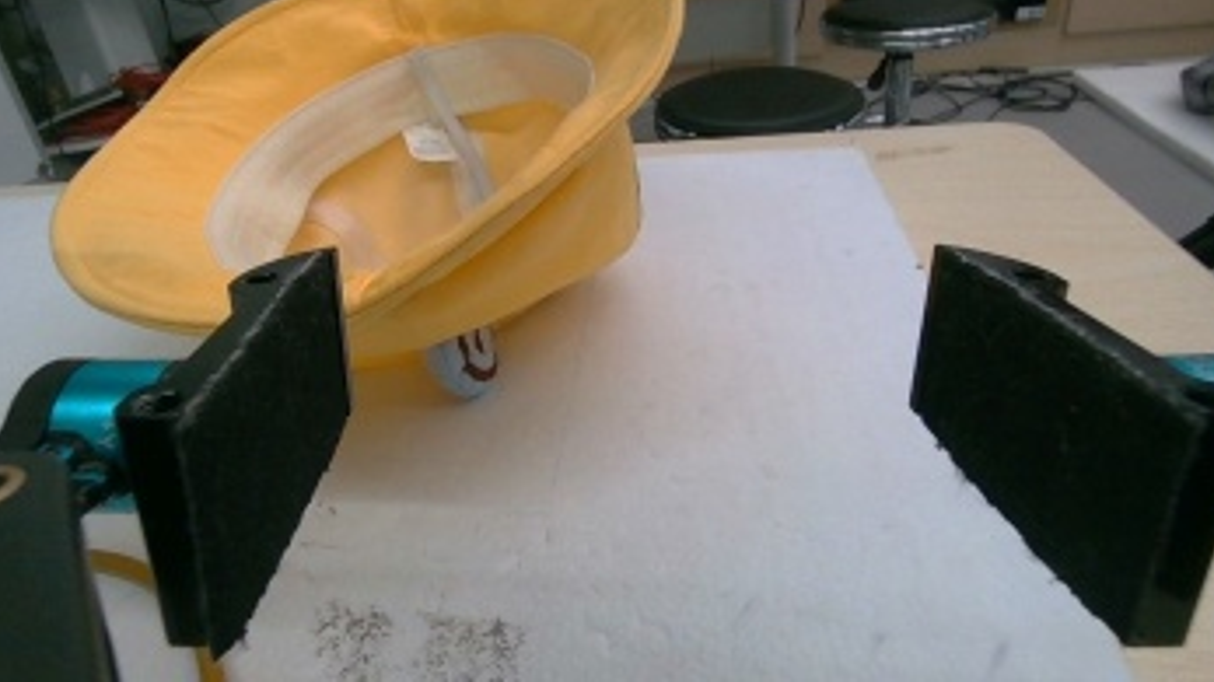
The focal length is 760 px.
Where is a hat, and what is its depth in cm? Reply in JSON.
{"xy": [390, 127], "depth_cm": 33.2}
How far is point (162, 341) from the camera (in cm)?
31.4
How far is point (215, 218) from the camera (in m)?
0.262
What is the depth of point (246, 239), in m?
0.265
